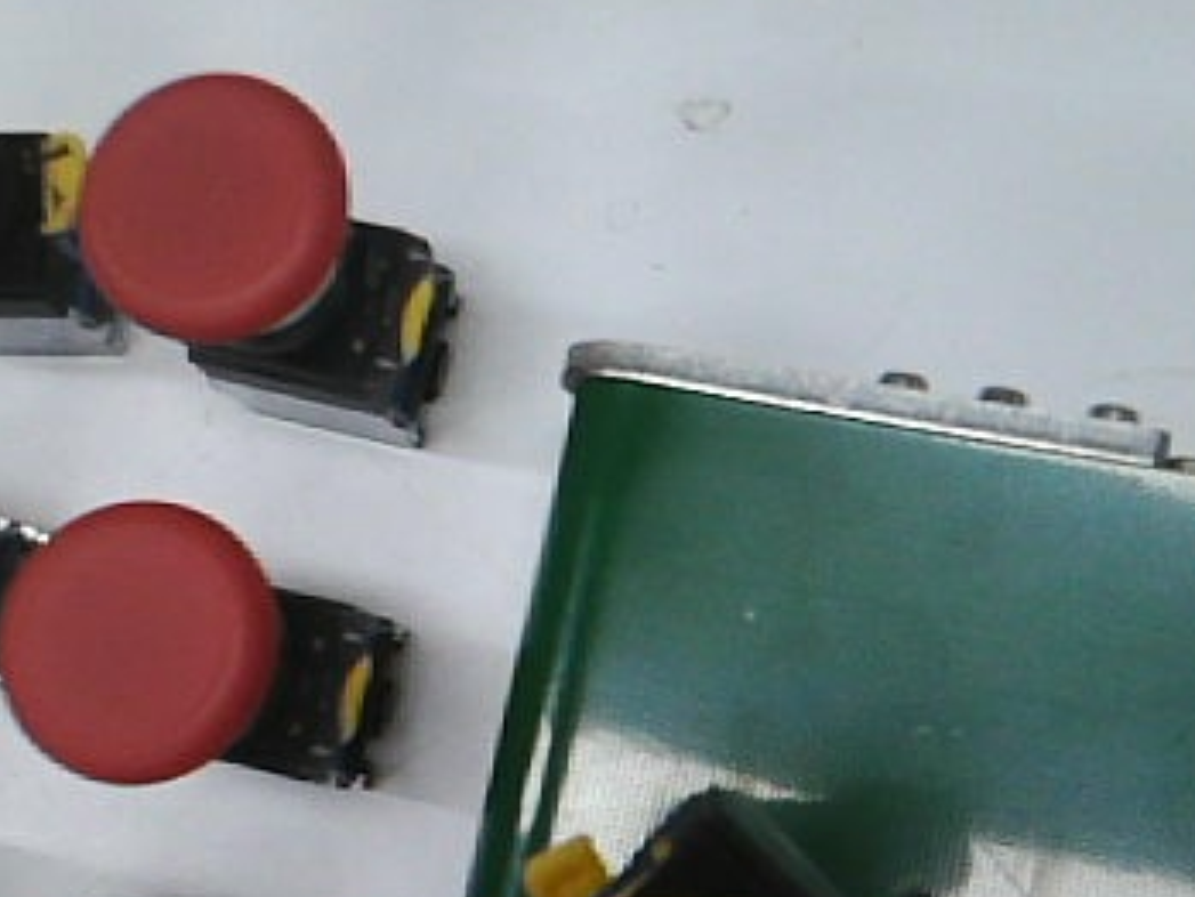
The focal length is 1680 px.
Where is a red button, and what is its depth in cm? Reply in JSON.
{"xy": [214, 200], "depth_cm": 22.9}
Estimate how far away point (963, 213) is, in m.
0.295
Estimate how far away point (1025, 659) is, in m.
0.213
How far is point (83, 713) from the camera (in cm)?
22.2
